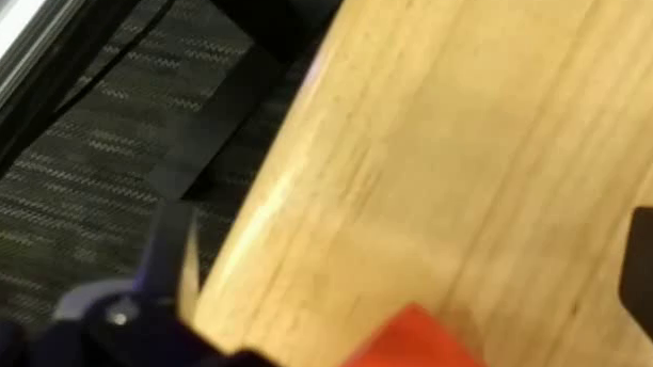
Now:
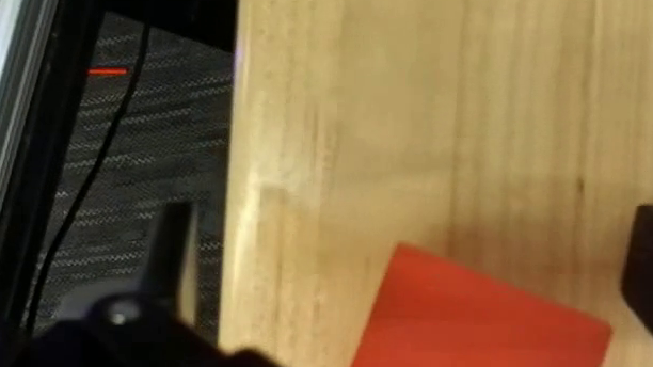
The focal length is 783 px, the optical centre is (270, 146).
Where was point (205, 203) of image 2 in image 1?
[160, 158]
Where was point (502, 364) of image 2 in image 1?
out of view
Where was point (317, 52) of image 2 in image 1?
[389, 97]
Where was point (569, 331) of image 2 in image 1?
out of view
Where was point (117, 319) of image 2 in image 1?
on the gripper
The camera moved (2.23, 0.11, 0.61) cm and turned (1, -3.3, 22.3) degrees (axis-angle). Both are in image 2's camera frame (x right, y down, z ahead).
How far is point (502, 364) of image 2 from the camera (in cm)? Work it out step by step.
Match in image 1: out of view, so can't triangulate
Estimated depth ≈ 13.0 cm
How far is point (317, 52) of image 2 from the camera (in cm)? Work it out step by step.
Match in image 1: (389, 97)
Lens distortion: small
Corrected for the turn = (389, 97) rotated by (-1, 3.3, -22.3) degrees = (409, 59)
Shift in x = 409 − 317 = 92 px
Pixels from centre = 409 − 270 = 139 px
Depth = (focal length × move right − pixels from centre × move ahead) ÷ shift = (783 × 2.23 − 139 × 0.61) ÷ 92 = (1746.09 − 84.79) ÷ 92 = 1661.3 ÷ 92 = 18.1 cm
